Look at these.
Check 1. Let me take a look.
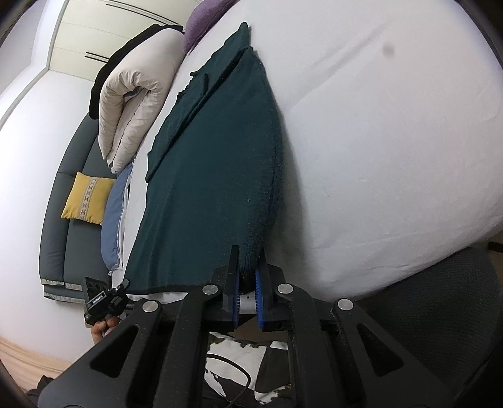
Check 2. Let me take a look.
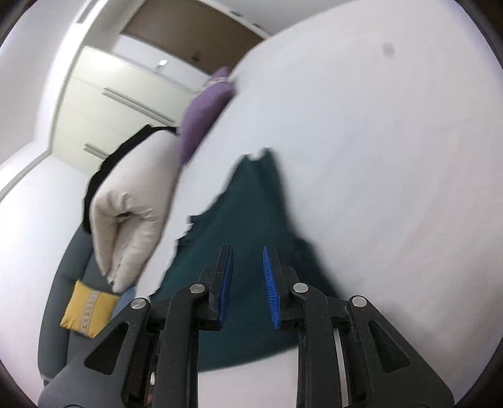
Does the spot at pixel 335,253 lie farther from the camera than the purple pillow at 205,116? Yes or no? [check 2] No.
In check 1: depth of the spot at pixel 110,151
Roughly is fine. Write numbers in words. One thousand one hundred five millimetres.
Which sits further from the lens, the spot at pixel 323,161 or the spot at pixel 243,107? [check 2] The spot at pixel 243,107.
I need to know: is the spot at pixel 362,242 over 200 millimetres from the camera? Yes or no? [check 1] No.
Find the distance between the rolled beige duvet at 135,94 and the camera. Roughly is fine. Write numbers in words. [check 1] Seven hundred seventy-eight millimetres.
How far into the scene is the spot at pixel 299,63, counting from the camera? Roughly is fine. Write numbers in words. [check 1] One hundred seventy-nine millimetres.
